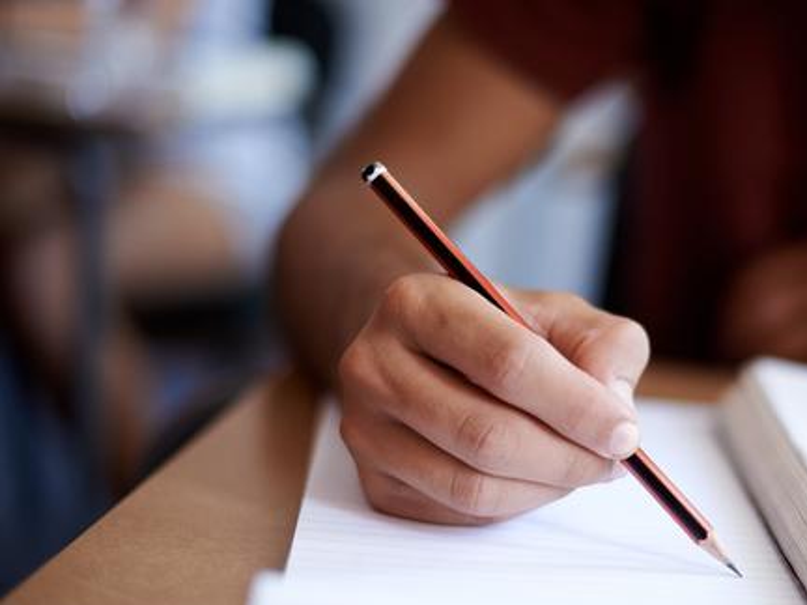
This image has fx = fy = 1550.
From one end to the other, the pencil is roughly 163 millimetres.
